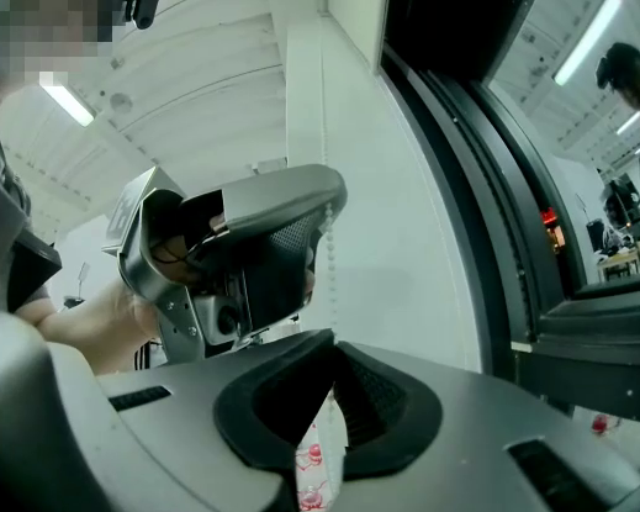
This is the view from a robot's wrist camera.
- camera depth of pixel 495,210: 17.8 cm
- far object pixel 238,205 vs pixel 175,137: Pixel 175,137
- deeper of pixel 375,270 and pixel 213,373: Pixel 375,270
- depth of pixel 376,200: 26.5 cm
